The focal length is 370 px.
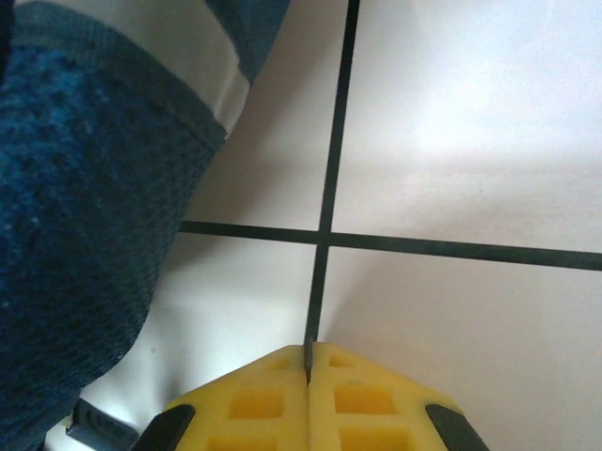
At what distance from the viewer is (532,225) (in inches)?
3.45

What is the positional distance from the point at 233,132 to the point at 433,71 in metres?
0.066

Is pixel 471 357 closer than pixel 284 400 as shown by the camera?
No

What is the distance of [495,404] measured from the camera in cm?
8.4

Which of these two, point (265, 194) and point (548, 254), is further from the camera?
point (265, 194)

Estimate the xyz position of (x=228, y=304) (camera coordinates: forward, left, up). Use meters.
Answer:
(0.116, 0.023, -0.024)

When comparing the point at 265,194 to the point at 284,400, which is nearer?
the point at 284,400

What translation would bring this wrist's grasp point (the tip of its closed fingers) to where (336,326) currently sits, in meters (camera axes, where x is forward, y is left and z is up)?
(0.009, -0.008, 0.008)

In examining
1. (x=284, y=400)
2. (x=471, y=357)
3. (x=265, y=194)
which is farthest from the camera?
(x=265, y=194)

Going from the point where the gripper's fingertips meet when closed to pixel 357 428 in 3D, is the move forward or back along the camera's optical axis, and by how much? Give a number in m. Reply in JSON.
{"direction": "back", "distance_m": 0.036}

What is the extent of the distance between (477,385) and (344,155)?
6.9 cm

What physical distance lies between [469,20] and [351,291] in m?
0.082

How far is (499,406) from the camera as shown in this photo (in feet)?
0.275

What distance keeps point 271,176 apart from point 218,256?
3.1cm

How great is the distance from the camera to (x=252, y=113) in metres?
0.126

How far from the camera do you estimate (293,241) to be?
0.111m

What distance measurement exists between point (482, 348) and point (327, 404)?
1.79 inches

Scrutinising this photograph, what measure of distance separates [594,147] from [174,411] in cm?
10.5

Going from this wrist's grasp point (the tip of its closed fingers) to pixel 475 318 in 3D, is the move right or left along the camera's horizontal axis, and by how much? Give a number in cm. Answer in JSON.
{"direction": "right", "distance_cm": 4.0}

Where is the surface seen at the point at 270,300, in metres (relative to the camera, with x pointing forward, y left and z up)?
(0.111, 0.009, -0.021)

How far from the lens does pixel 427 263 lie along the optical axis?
0.313ft

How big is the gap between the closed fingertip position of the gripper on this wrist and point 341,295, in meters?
0.021

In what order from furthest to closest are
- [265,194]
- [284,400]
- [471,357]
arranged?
[265,194]
[471,357]
[284,400]

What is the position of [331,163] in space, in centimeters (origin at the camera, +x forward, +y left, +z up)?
(11.1, -0.9, 2.0)

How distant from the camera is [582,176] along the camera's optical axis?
8.5 centimetres

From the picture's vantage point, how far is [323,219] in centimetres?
10.9

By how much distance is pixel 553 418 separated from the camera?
80mm
